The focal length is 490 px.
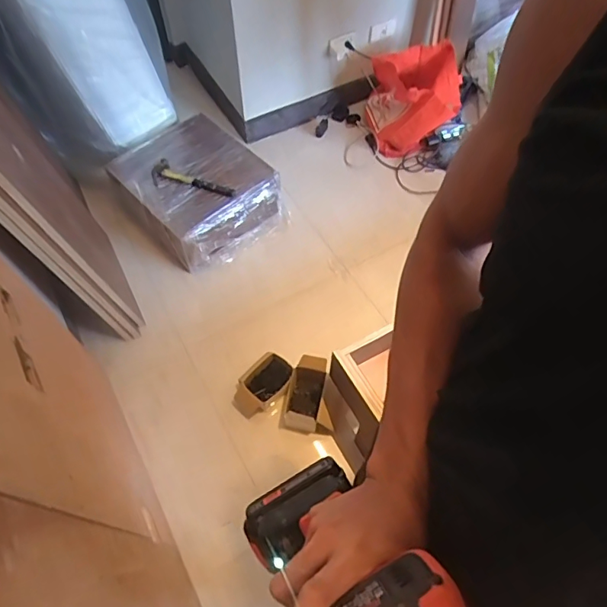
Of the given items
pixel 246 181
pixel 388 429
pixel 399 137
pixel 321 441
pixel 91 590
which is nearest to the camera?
pixel 388 429

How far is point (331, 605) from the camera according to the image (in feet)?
1.07

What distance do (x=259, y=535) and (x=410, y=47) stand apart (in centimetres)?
173.3

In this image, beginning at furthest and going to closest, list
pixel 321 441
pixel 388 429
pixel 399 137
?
pixel 399 137
pixel 321 441
pixel 388 429

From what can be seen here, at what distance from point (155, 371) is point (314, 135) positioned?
1106mm

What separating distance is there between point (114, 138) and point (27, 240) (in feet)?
2.87

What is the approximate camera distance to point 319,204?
1.83 meters

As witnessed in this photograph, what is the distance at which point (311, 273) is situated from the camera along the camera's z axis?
1.82 meters

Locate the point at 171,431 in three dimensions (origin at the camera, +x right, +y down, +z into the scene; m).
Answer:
(-0.404, 0.392, 1.482)

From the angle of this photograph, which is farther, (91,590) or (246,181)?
(246,181)

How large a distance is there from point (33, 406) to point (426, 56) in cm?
164.9

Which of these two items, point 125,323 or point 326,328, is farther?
point 326,328

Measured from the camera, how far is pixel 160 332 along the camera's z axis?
5.235 feet

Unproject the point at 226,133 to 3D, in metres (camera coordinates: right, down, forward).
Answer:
(-0.275, -0.604, 1.728)

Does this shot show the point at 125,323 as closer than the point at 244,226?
Yes

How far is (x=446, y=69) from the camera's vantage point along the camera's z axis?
1.65 m

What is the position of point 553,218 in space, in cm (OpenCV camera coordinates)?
(12.9, -4.4, 25.0)

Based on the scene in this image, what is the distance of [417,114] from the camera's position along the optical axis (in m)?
1.72

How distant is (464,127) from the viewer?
1.88 metres

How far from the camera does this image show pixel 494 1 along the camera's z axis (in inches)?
71.42

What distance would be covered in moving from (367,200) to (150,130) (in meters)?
0.84

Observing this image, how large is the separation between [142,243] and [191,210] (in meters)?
0.23

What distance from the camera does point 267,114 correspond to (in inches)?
73.65
